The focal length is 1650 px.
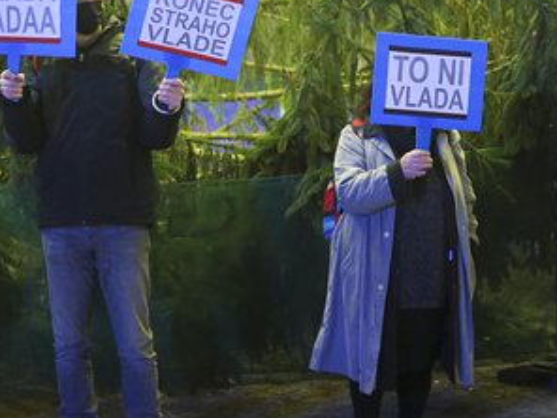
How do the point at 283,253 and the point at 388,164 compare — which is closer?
the point at 388,164

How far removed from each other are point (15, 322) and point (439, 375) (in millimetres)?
2341

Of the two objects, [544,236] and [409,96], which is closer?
[409,96]

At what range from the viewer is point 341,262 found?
22.7 ft

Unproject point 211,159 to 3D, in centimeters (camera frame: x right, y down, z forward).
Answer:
(-35, -26, 878)

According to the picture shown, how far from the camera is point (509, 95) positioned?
27.1ft

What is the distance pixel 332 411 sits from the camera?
7961 mm

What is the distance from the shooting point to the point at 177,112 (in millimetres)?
6357

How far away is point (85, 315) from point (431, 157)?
1.57 meters

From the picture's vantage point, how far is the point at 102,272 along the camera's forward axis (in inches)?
258

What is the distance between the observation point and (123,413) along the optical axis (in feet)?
25.6

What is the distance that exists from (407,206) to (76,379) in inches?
60.5

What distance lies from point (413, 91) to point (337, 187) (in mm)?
508

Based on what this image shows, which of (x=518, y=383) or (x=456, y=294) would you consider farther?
(x=518, y=383)

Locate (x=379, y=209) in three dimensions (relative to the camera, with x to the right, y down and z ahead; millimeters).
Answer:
(409, 3, 6759)

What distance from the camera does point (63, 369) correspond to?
21.7 ft

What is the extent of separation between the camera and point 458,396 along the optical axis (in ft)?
27.2

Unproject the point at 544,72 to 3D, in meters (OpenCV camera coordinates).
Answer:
(1.27, -0.65, 7.94)

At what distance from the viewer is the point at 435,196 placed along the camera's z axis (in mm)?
6911

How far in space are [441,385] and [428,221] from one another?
1.85 m

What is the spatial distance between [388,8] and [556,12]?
2.55 feet
